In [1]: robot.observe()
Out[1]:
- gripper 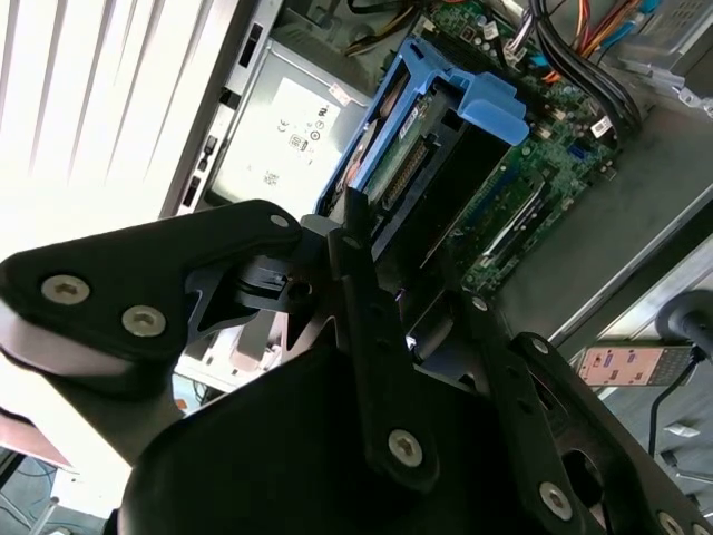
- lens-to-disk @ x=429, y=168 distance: 0.129 metres.
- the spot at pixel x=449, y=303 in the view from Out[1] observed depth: 0.127 metres.
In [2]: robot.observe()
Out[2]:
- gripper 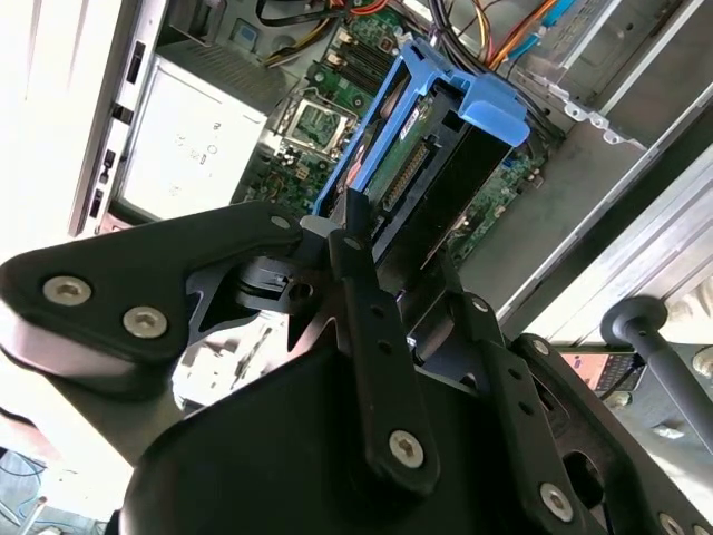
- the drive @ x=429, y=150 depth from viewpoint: 0.126 metres.
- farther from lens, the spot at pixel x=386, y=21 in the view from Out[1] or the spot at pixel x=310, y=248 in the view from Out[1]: The spot at pixel x=386, y=21 in the view from Out[1].
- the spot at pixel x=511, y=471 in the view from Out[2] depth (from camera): 0.071 metres.
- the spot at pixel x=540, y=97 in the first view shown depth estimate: 0.416 metres.
